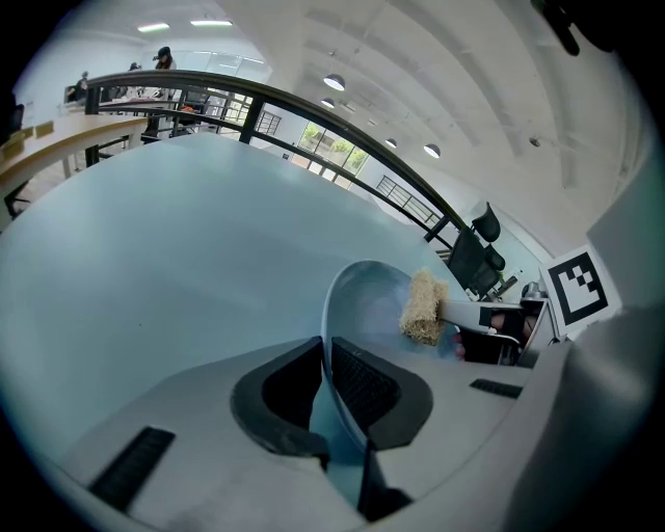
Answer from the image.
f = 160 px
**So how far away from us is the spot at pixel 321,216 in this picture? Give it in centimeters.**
Approximately 30.5 centimeters.

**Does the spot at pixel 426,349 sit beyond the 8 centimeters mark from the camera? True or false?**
True

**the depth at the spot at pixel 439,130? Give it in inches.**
About 149.4 inches from the camera.

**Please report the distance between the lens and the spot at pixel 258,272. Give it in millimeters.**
The spot at pixel 258,272 sits about 139 millimeters away.

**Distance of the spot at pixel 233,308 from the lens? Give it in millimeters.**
Close to 104 millimeters.

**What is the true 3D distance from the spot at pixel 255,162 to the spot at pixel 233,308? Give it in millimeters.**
Around 424 millimeters, point to point.

